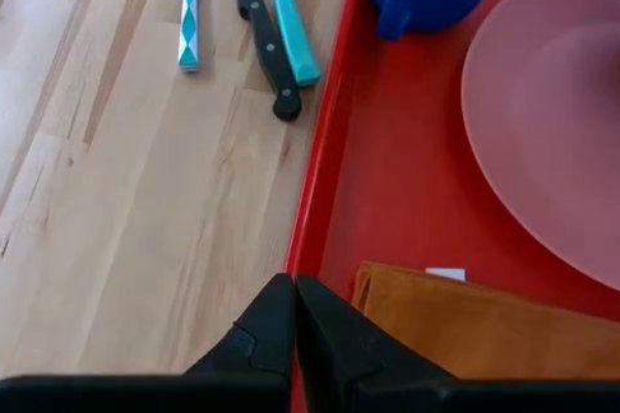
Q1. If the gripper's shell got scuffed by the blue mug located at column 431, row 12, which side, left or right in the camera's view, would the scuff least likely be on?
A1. left

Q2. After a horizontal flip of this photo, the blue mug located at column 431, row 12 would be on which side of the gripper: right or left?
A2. left

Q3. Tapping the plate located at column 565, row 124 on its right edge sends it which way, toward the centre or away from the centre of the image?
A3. toward the centre

